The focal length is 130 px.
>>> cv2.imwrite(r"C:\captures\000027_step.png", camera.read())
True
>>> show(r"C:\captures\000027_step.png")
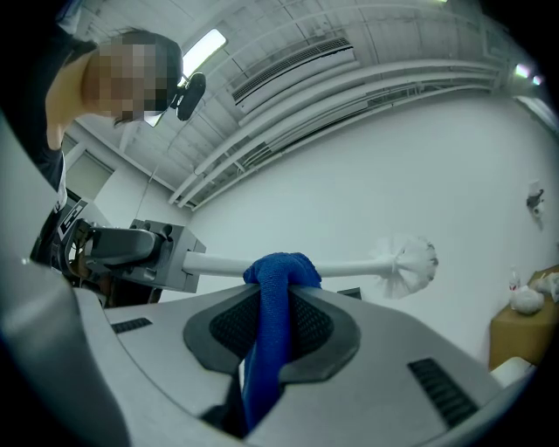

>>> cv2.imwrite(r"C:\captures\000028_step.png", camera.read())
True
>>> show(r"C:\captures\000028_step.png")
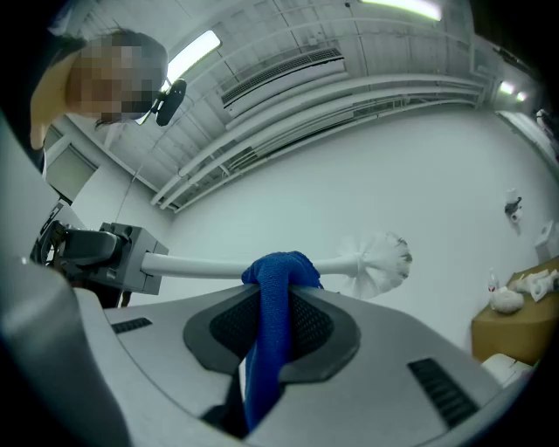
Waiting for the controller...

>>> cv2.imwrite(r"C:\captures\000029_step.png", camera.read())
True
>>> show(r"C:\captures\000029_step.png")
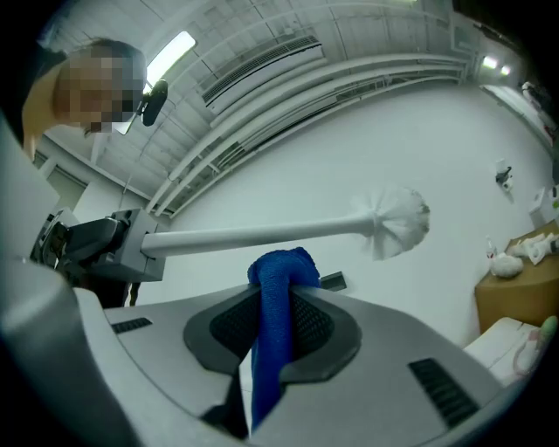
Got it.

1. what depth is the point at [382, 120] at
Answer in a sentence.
The range from the camera to the point at [382, 120] is 88 centimeters.
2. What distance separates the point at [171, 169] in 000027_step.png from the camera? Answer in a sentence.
The distance between the lens and the point at [171, 169] in 000027_step.png is 179 centimeters.
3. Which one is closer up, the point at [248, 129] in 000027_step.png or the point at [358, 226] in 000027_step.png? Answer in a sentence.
Comparing how far the point at [248, 129] in 000027_step.png and the point at [358, 226] in 000027_step.png are from the camera, the nearer is the point at [358, 226] in 000027_step.png.
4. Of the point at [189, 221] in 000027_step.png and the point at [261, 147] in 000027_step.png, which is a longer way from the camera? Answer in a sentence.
Comparing the point at [189, 221] in 000027_step.png with the point at [261, 147] in 000027_step.png, the object at greater depth is the point at [189, 221] in 000027_step.png.
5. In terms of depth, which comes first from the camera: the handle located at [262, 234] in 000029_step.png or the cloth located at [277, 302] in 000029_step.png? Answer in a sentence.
Measured from the camera, the closer of the handle located at [262, 234] in 000029_step.png and the cloth located at [277, 302] in 000029_step.png is the cloth.
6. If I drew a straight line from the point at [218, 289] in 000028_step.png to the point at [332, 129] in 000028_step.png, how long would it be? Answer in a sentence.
The straight-line distance between the point at [218, 289] in 000028_step.png and the point at [332, 129] in 000028_step.png is 188 centimeters.
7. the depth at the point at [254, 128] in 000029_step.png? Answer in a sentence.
Looking through the camera, the point at [254, 128] in 000029_step.png is about 120 centimeters away.
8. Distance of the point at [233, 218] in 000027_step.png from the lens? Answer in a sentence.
The camera is separated from the point at [233, 218] in 000027_step.png by 147 centimeters.
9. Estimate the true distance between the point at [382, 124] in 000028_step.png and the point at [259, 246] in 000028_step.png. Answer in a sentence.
Measured point to point, the point at [382, 124] in 000028_step.png and the point at [259, 246] in 000028_step.png are 183 centimeters apart.
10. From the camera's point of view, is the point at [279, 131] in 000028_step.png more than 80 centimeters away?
Yes
